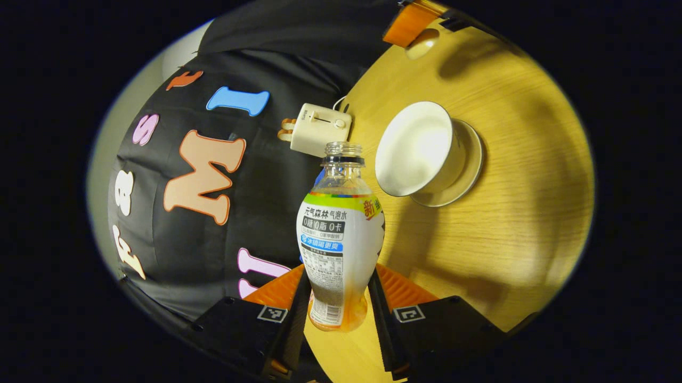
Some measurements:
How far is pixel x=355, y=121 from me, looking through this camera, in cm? 43.3 cm
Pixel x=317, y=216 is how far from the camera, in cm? 8.8 cm
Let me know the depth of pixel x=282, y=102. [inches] 23.4 in
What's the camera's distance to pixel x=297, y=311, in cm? 7.3 cm
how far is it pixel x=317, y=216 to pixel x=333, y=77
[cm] 93.1 cm
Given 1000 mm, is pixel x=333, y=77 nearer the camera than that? Yes
